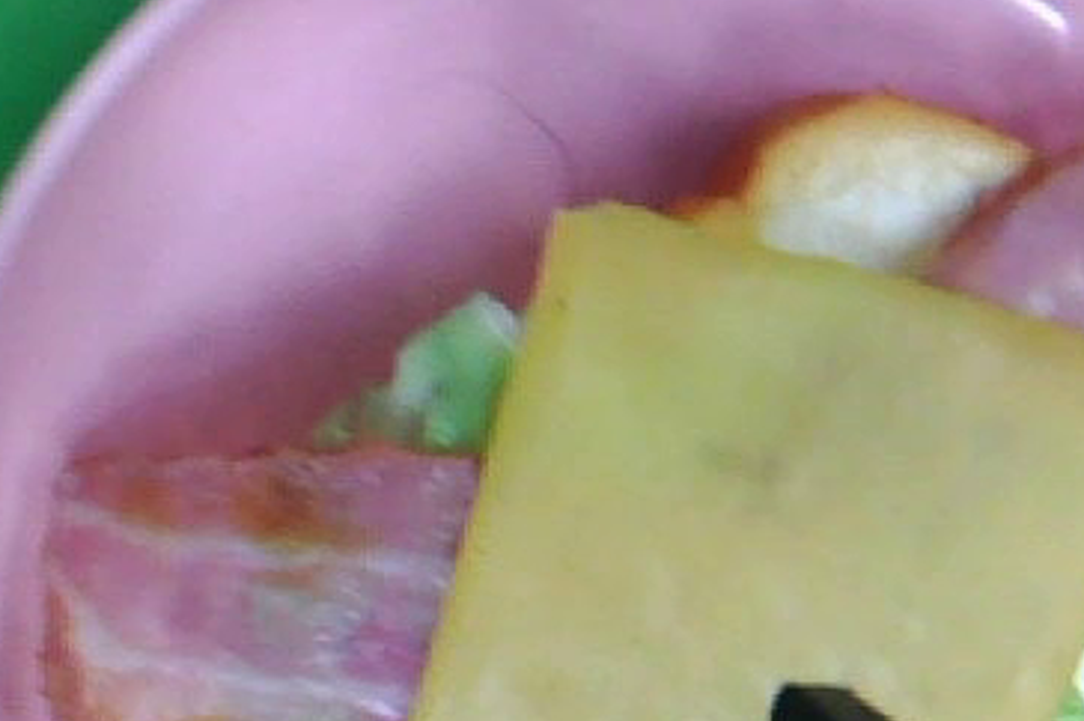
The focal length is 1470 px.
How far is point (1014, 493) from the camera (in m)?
0.183
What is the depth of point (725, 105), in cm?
19.9
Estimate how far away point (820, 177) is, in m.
0.187
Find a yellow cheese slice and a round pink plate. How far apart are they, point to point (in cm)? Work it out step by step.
Yellow cheese slice: at (772, 469), depth: about 18.3 cm
Round pink plate: at (522, 13), depth: about 19.5 cm
Offset across the image: about 6.7 cm
Depth offset = 19.5 - 18.3 = 1.2 cm
Distance = sqrt(offset across the image^2 + depth offset^2) = sqrt(6.7^2 + 1.2^2) = 6.8 cm
